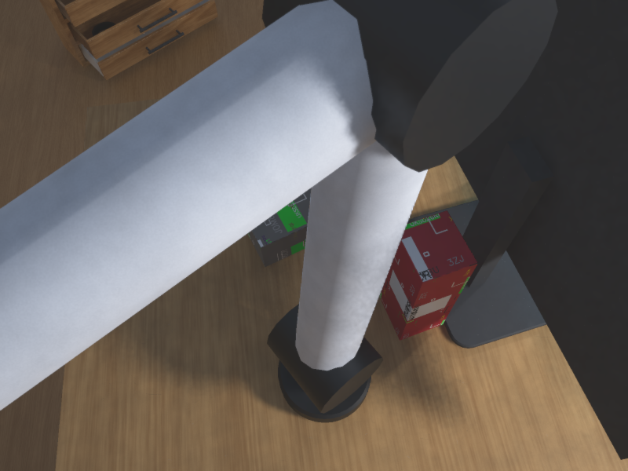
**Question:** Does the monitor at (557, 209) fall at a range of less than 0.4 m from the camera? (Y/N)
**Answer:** N

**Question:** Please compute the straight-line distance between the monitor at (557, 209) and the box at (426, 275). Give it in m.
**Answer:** Approximately 0.152 m.

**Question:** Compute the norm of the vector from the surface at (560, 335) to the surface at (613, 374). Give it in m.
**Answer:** Straight line: 0.083 m.

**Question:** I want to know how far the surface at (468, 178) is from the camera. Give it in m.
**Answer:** Close to 0.738 m.

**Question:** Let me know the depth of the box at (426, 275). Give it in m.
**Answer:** Roughly 0.574 m.

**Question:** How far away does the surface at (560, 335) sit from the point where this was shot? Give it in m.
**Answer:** The surface at (560, 335) sits about 0.611 m away.

